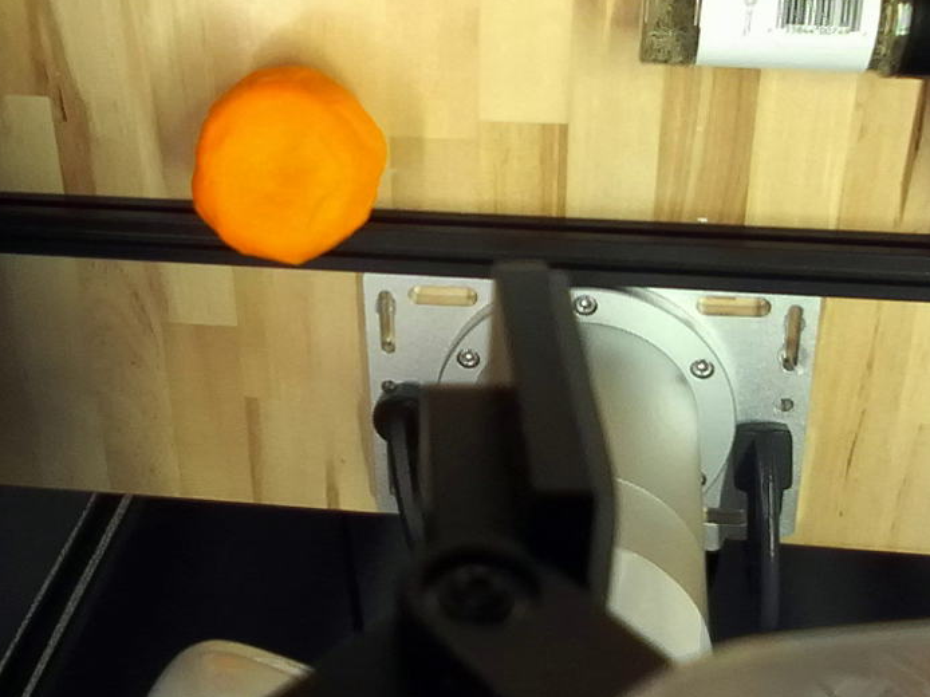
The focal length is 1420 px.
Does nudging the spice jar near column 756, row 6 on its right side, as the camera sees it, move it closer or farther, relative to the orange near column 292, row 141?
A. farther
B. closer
B
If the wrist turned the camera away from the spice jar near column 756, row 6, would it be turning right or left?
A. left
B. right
A
